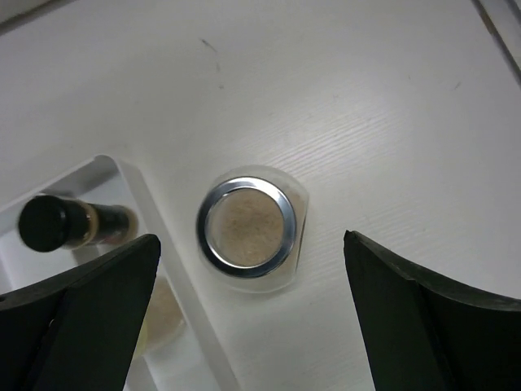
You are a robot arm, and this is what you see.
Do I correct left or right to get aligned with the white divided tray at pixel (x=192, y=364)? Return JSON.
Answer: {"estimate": "left"}
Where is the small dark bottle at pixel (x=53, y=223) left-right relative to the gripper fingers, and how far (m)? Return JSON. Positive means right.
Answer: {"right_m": -0.140}
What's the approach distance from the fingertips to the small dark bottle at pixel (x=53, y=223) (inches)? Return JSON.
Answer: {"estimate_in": 1.9}
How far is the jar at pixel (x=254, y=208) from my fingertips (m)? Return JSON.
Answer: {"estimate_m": 0.153}
